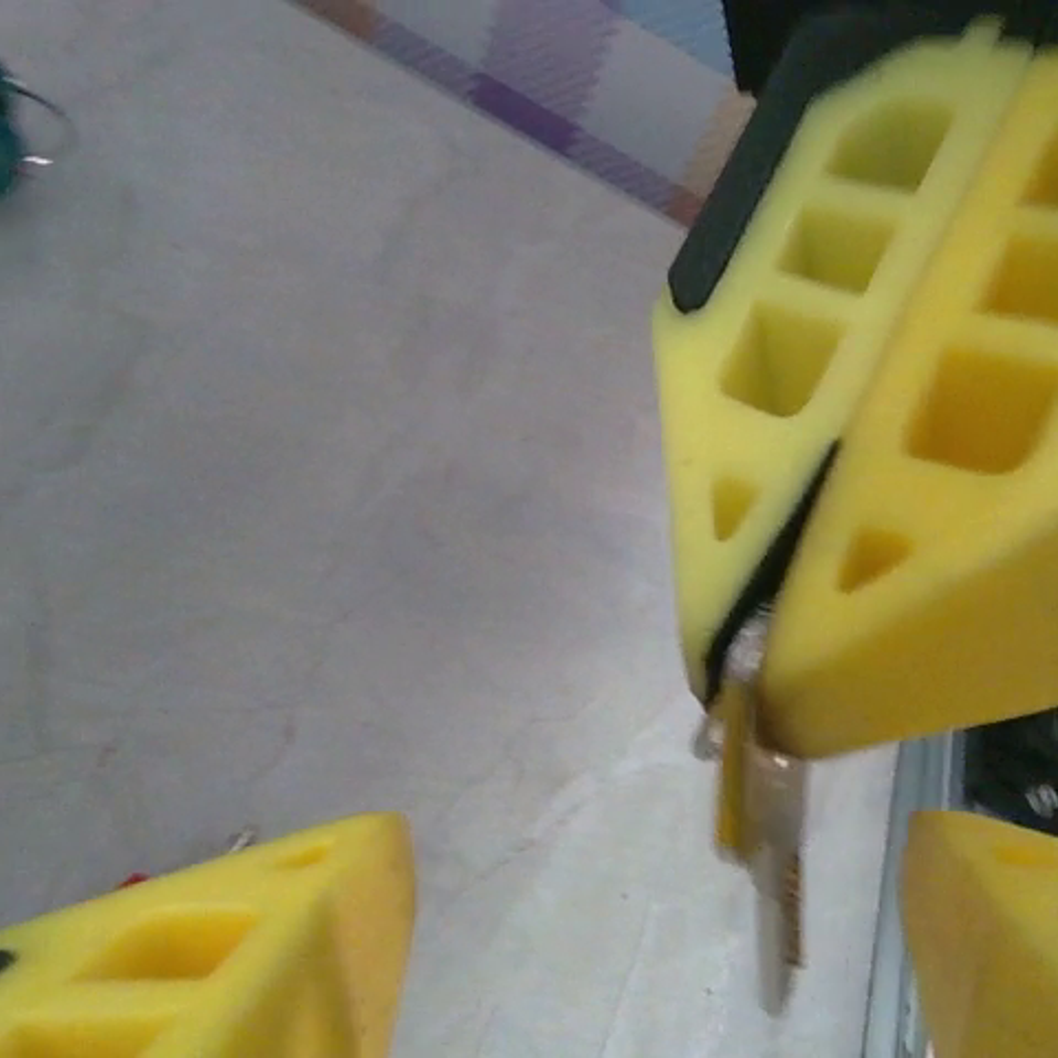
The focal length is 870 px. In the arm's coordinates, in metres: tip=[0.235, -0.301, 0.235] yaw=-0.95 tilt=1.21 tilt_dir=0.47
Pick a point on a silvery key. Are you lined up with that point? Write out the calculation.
Silvery key: at (772, 860)
Where the gripper would land if lowered vertically: (656, 859)
Gap right in the image ~ 0.007 m
Gap up in the image ~ -0.004 m
Image right, in the arm's axes = (cos(yaw), sin(yaw)) = (cos(-0.95), sin(-0.95)) = (0.582, -0.813)
Image up, in the arm's axes = (-sin(yaw), cos(yaw)) = (0.813, 0.582)
Move = gap right * image right + gap up * image up = 0.007 * (0.582, -0.813) + (-0.004) * (0.813, 0.582) = (0.001, -0.008) m
New position = tip + move = (0.235, -0.301) + (0.001, -0.008) = (0.236, -0.309) m
Distance to move = sqrt(0.001**2 + (-0.008)**2) = 0.008 m
Lined up (within 0.02 m)? 0.008 < 0.02, so yes
